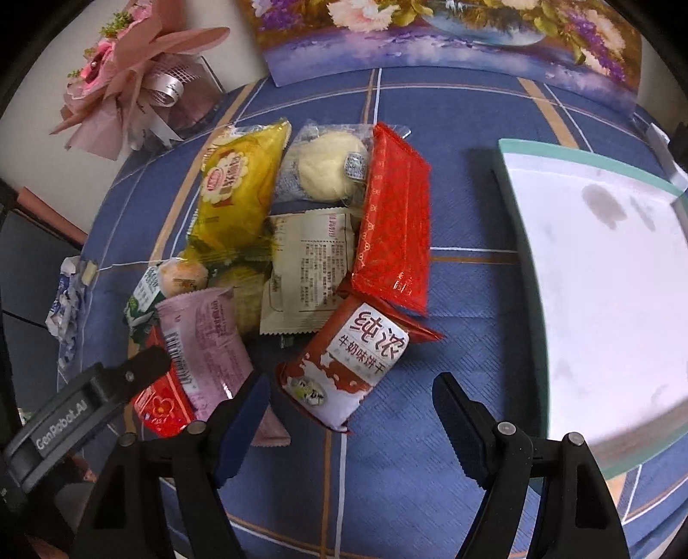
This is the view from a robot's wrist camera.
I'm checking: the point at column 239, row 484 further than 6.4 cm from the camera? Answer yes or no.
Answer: Yes.
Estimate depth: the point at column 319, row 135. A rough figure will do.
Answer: About 16 cm.
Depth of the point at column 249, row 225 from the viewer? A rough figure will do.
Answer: About 14 cm.
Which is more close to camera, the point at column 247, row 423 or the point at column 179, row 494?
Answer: The point at column 179, row 494.
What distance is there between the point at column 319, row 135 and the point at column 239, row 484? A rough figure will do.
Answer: About 26 cm.
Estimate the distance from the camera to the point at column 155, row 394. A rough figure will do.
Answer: About 13 cm.
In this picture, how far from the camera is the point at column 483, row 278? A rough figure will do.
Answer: About 15 cm.
